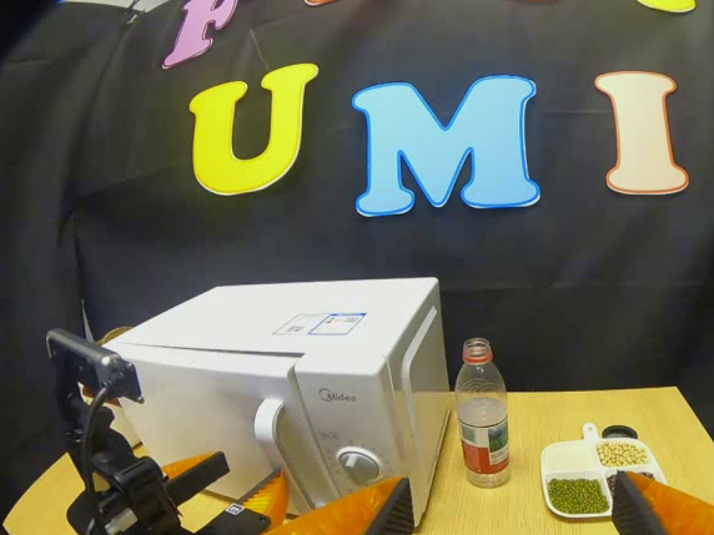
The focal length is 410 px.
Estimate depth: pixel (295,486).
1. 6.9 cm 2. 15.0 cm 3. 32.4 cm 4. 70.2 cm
3.
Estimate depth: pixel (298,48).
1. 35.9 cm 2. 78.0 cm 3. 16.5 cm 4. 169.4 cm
2.
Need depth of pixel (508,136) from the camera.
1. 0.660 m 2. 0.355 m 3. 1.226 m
1.
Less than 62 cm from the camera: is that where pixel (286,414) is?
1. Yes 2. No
1.
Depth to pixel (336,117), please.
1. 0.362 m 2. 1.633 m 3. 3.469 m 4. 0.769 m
4.
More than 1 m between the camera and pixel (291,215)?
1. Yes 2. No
2.
